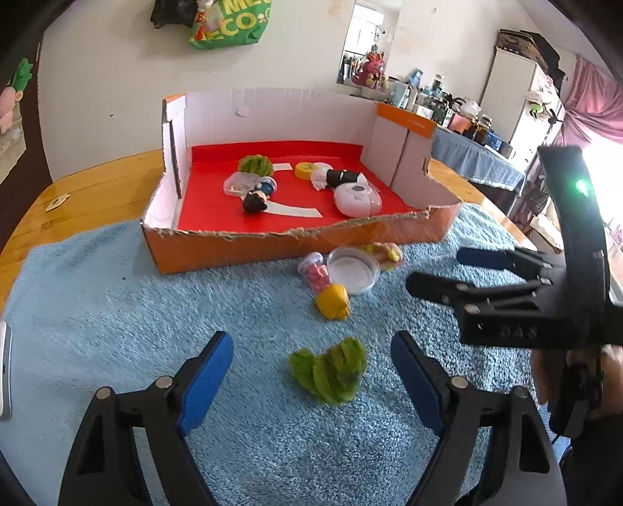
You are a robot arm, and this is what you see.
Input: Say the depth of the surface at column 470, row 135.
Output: 1.076 m from the camera.
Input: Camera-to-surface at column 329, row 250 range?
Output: 0.184 m.
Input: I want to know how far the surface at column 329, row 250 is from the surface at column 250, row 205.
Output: I get 0.080 m.
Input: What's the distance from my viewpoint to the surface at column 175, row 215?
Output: I'd estimate 0.197 m.
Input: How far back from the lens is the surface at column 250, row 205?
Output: 0.197 m from the camera.
